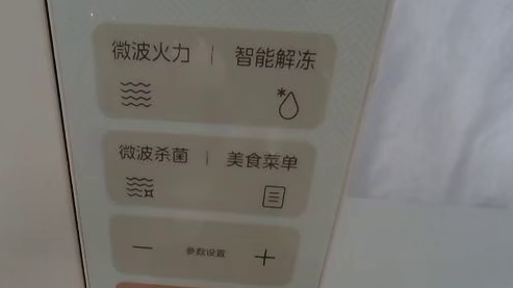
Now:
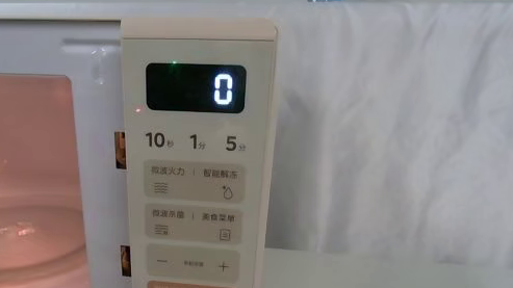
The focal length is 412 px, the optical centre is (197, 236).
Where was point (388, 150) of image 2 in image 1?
[435, 60]
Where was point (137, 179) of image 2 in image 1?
[82, 75]
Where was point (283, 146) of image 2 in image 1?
hidden
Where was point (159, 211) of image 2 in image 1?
[135, 149]
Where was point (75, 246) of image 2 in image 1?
hidden
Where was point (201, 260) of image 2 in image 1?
[221, 246]
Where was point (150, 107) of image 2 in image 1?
out of view
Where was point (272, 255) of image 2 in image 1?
hidden
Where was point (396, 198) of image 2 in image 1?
[437, 125]
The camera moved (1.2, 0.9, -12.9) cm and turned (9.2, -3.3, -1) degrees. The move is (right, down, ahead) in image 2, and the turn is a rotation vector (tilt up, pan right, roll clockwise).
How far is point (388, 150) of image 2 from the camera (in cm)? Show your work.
Same point in image 1: (435, 60)
Lens distortion: small
Corrected for the turn = (435, 60) rotated by (-9.2, 3.3, 1) degrees = (456, 133)
Shift in x = 456 - 388 = 68 px
Pixels from centre = 456 - 197 = 259 px
Depth = (focal length × move right - pixels from centre × move ahead) / shift = (412 × 1.2 - 259 × (-12.9)) / 68 = (494.4 - (-3341.1)) / 68 = 3835.5 / 68 = 56.4 cm
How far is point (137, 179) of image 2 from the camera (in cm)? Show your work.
Same point in image 1: (82, 75)
Lens distortion: small
Corrected for the turn = (82, 75) rotated by (-9.2, 3.3, 1) degrees = (114, 147)
Shift in y = 147 - 179 = -32 px
Pixels from centre = 147 - 236 = -89 px
Depth = (focal length × move down - pixels from centre × move ahead) / shift = (412 × 0.9 - (-89) × (-12.9)) / (-32) = (370.8 - 1148.1) / (-32) = -777.3 / (-32) = 24.3 cm
